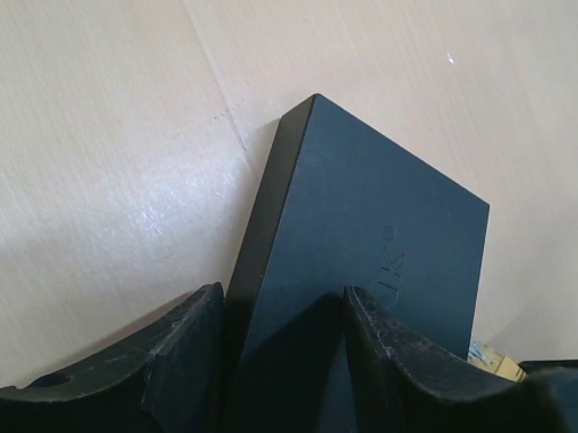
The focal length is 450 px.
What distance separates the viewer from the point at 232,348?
0.131 metres

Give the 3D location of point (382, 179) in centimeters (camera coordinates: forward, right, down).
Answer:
(16.2, 3.4, -1.3)

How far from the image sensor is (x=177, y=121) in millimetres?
155

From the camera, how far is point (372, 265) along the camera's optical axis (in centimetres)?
15.4

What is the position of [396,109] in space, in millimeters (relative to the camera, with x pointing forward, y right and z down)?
(213, 50, -50)

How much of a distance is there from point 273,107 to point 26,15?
3.29 inches

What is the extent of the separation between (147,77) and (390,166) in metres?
0.090

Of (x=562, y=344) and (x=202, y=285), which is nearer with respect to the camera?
(x=202, y=285)

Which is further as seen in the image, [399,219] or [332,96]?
[332,96]

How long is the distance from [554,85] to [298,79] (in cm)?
20.5

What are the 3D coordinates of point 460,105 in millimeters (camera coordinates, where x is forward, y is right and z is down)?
(239, 91, -58)

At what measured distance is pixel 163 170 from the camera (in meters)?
0.150

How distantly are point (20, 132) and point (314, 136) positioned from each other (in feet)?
0.287

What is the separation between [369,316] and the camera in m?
0.110

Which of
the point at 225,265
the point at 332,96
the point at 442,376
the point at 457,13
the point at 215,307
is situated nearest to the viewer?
the point at 442,376

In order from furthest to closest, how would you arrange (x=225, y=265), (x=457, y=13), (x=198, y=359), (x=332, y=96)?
1. (x=457, y=13)
2. (x=332, y=96)
3. (x=225, y=265)
4. (x=198, y=359)

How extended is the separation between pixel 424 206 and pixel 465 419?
0.135 m

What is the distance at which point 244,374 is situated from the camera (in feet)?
0.409

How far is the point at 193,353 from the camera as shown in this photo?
0.342 feet

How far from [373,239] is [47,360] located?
4.21 inches

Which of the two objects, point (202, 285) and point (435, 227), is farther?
point (435, 227)

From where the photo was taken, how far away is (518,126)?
0.266m

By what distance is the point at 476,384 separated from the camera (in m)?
0.065
